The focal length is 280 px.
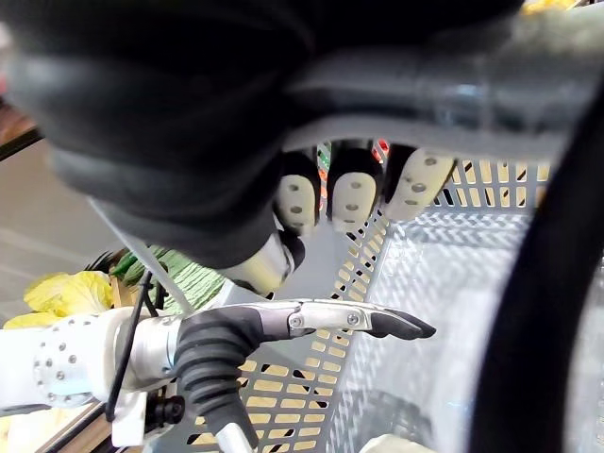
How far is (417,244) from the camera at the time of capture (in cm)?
34.0

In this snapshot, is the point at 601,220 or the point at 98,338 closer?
the point at 601,220

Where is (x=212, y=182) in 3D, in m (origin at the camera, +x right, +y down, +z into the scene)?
(-0.018, -0.012, 0.061)

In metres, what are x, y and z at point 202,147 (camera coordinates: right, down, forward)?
(-0.018, -0.018, 0.056)

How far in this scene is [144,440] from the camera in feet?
0.64

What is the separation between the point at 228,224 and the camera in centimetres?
7.4

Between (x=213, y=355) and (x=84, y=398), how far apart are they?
104mm

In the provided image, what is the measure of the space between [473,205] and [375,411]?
24.3cm

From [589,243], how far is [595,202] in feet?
0.06

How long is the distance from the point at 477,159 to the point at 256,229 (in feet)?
0.19

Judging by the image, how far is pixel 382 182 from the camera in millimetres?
97

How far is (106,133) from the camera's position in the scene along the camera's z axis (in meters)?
0.05

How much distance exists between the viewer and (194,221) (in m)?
0.07

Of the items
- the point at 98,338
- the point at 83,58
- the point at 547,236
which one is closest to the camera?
the point at 83,58

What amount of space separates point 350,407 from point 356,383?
2.4cm

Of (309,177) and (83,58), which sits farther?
(309,177)

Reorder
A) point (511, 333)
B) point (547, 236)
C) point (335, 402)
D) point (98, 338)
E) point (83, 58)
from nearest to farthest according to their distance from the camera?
1. point (83, 58)
2. point (547, 236)
3. point (511, 333)
4. point (98, 338)
5. point (335, 402)

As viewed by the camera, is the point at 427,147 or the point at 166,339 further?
the point at 166,339

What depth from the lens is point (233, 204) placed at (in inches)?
2.73

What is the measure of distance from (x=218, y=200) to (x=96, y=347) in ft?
0.62

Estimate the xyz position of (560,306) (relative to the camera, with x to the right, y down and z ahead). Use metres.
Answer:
(0.099, 0.026, 0.106)

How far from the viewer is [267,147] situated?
0.07 meters

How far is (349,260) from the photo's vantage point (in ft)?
1.04
